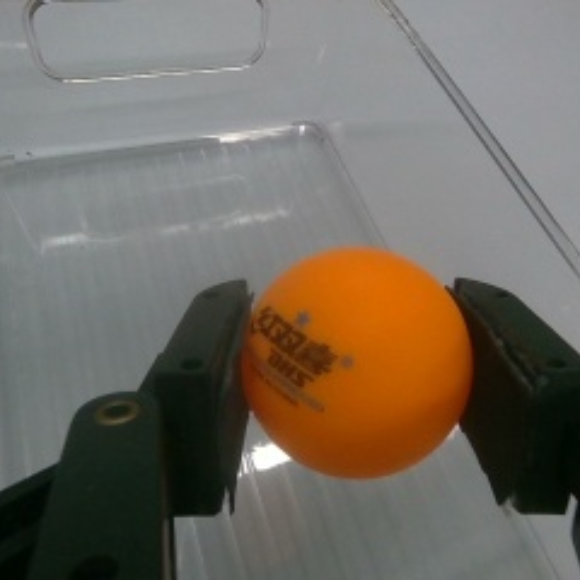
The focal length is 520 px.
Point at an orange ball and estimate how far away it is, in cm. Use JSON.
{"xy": [358, 363], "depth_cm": 8.0}
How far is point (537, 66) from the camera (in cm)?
31.8
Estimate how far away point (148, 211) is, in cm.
21.5
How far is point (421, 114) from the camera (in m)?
0.275
